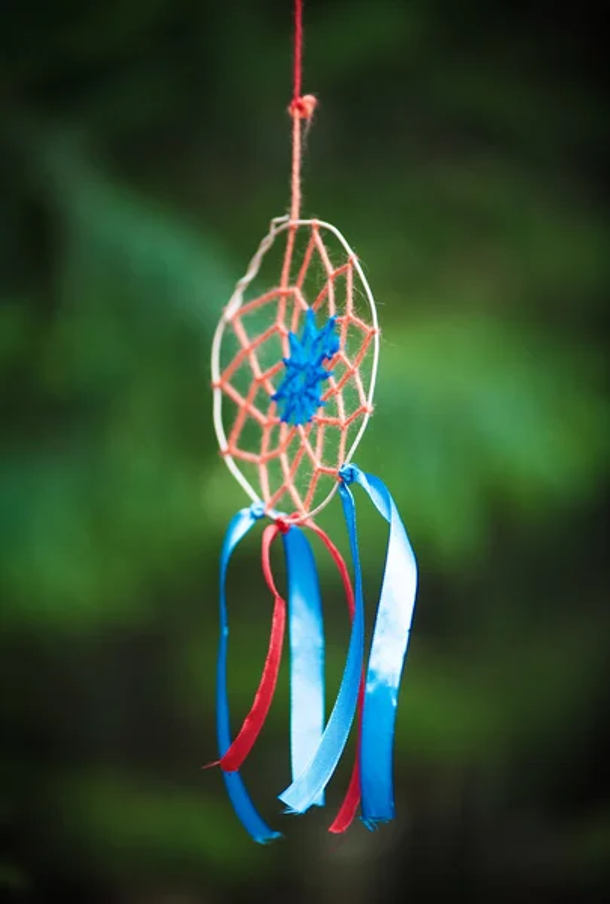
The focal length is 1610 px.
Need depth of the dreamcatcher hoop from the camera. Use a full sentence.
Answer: In camera coordinates, the dreamcatcher hoop has a depth of 660 mm.
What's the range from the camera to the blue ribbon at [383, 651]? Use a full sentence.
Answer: The z-distance from the camera to the blue ribbon at [383, 651] is 563 mm.
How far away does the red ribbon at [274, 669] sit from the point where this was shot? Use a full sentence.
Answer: The red ribbon at [274, 669] appears at a camera distance of 649 mm.
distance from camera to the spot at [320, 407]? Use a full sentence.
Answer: From the look of it, the spot at [320, 407] is 638 mm from the camera.
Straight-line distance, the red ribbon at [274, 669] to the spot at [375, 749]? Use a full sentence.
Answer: The direct distance between the red ribbon at [274, 669] and the spot at [375, 749] works out to 101 mm.
